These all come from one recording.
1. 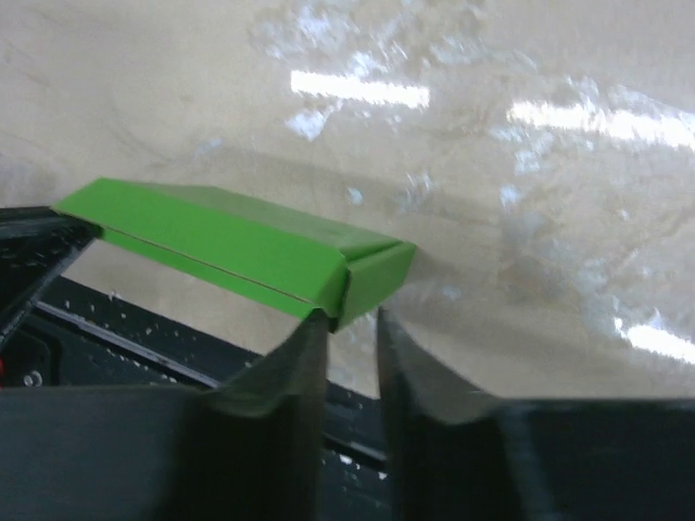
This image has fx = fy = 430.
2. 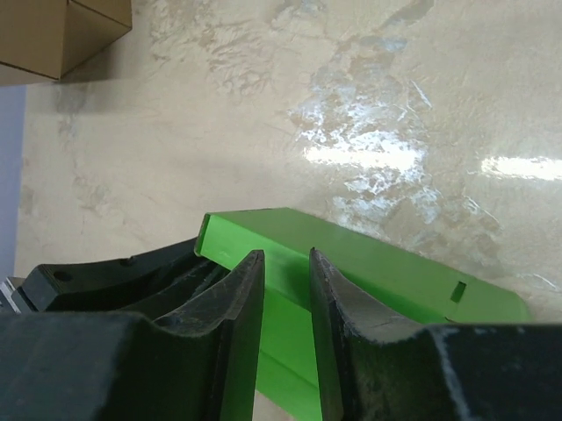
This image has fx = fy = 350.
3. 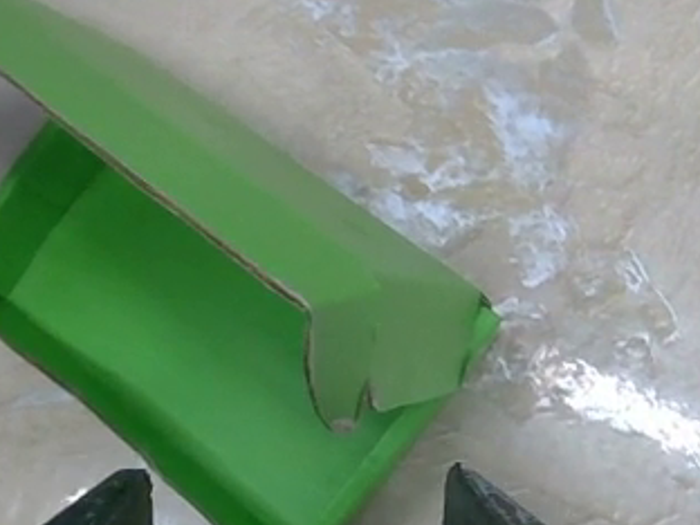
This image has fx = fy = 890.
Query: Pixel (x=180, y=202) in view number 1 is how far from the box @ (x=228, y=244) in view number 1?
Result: 1.4 in
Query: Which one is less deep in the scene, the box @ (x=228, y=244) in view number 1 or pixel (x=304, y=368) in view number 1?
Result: pixel (x=304, y=368) in view number 1
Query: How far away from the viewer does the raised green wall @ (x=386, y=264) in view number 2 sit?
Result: 6.8 in
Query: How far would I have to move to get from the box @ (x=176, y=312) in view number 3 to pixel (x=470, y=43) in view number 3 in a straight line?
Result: 4.3 in
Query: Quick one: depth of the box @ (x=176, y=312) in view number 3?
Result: 9.6 in
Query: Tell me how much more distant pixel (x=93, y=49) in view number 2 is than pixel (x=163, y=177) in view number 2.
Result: 2.3 in
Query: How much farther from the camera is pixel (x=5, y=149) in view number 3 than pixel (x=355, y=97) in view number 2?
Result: 1.8 in
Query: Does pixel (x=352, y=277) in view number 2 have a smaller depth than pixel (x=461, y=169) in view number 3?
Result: yes
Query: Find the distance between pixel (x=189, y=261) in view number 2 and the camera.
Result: 7.8 in
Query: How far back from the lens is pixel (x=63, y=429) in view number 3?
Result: 9.6 in
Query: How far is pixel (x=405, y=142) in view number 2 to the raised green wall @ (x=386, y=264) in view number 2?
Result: 3.2 in
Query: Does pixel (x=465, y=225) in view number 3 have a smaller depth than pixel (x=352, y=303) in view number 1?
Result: no
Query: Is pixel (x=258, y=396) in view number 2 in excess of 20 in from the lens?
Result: no
